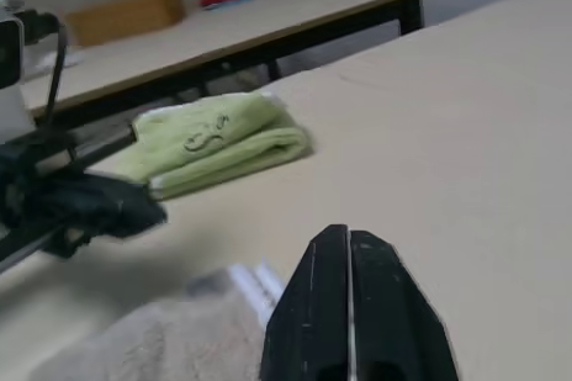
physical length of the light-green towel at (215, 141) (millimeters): 175
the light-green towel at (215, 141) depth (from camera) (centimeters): 44.5
